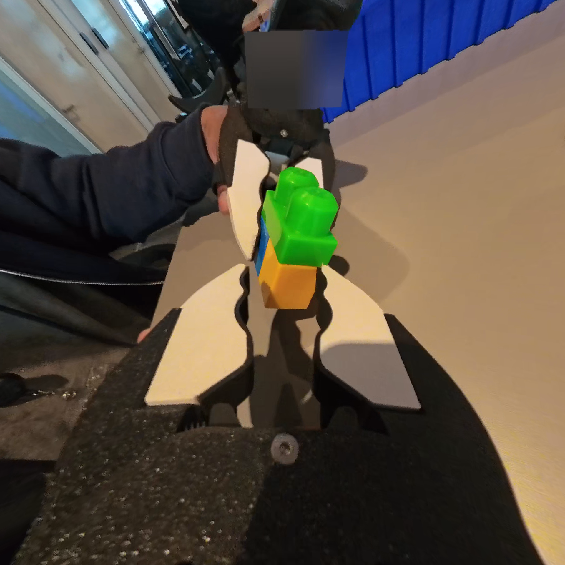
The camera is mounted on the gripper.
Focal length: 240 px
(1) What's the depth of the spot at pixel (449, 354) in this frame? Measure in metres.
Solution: 0.142
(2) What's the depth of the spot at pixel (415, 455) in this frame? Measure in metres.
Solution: 0.050
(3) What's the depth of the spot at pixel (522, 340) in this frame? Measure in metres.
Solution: 0.132
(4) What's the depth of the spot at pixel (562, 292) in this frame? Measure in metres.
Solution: 0.135
